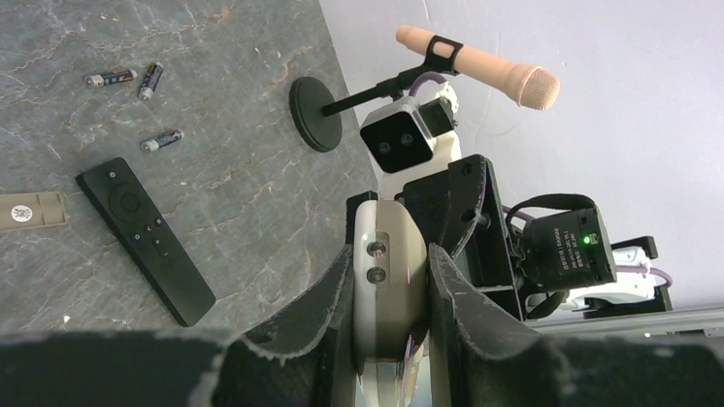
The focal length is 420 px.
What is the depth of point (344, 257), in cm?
12.7
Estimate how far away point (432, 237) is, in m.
0.251
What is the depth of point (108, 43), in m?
0.354
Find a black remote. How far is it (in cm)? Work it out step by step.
Pixel: (145, 241)
Edges: (98, 165), (200, 319)
Apparent size = sqrt((200 - 98)**2 + (319 - 165)**2) = 185 px
Actual size ~ 15.1 cm
Depth = focal length * actual size / apparent size = 420 * 15.1 / 185 = 34.3 cm
